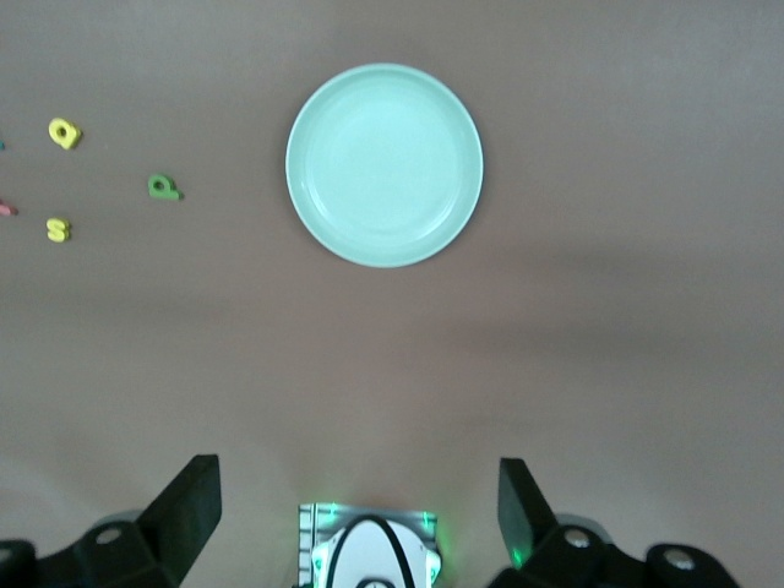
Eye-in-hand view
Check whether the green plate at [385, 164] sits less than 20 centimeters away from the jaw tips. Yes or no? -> no
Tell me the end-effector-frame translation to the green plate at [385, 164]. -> 0.4 centimeters to the right, then 15.6 centimeters up, then 34.8 centimeters forward
